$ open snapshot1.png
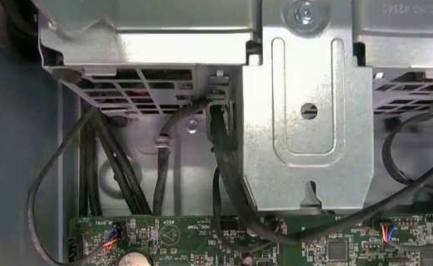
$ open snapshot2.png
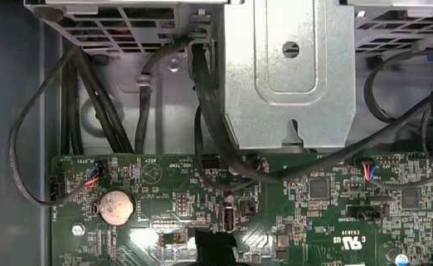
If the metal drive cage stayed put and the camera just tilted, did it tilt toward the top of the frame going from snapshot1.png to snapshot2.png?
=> No.
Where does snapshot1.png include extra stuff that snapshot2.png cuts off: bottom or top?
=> Top.
